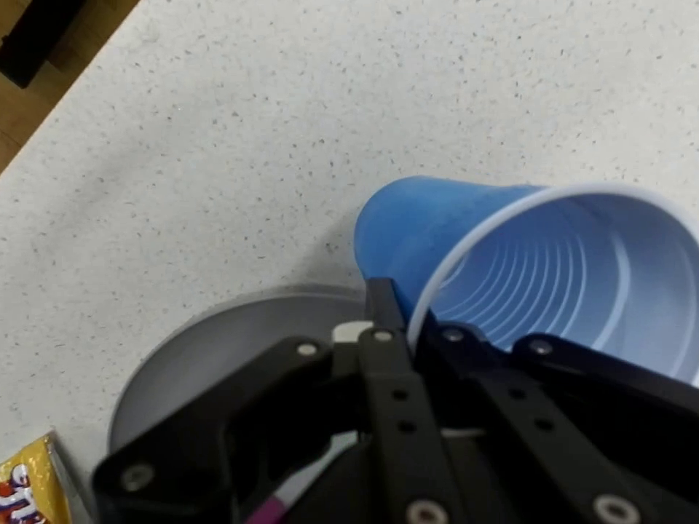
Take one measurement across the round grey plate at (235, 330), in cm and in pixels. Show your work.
Real size ≈ 16.7 cm
Opposite edges: (117, 403), (342, 289)
Size in pixels = sqrt((342 - 117)^2 + (403 - 289)^2) = 252 px
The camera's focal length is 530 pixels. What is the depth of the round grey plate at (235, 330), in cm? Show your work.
Depth = focal length * real size / size in pixels = 530 * 16.7 / 252 = 35.1 cm
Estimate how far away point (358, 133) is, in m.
0.309
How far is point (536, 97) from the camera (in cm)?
30.8
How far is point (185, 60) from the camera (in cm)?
28.8
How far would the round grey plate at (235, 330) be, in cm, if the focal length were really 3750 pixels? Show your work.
Depth = focal length * real size / size in pixels = 3750 * 16.7 / 252 = 248.5 cm
